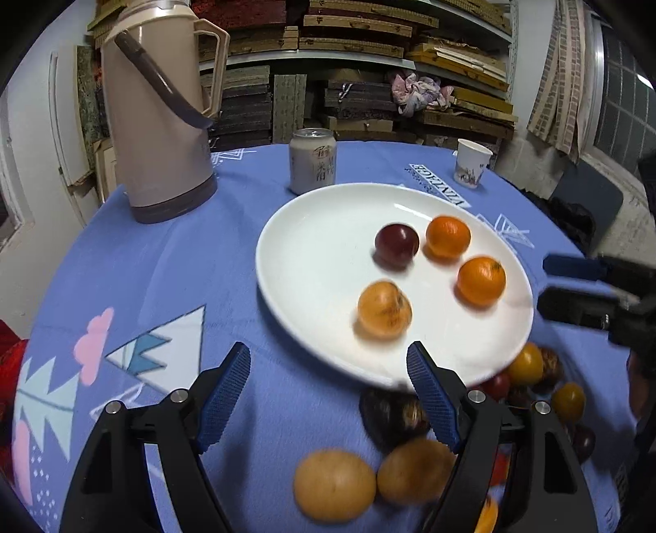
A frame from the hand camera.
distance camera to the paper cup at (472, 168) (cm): 39
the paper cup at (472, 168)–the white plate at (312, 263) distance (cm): 38
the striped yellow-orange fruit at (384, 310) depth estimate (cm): 16
